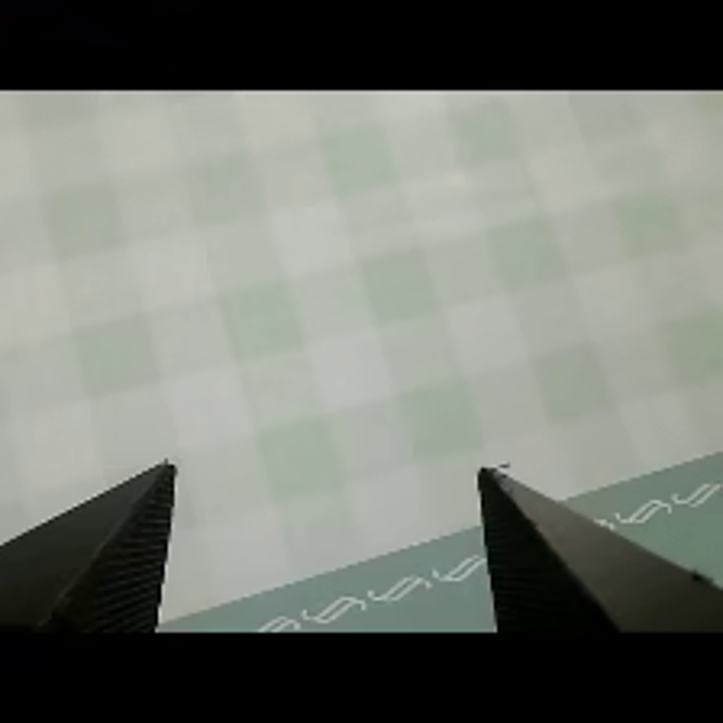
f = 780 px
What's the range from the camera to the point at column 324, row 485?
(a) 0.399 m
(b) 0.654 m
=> a
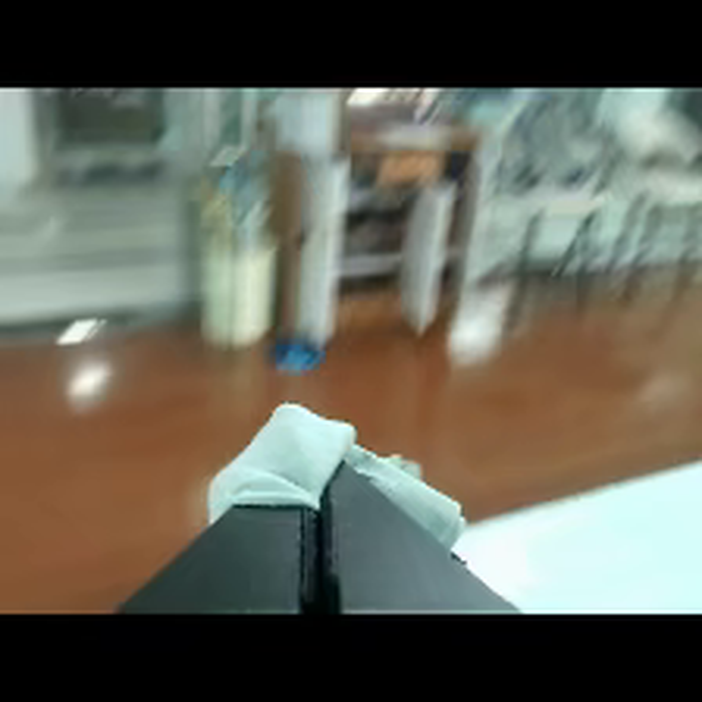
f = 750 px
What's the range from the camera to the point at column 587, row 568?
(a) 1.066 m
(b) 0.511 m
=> a
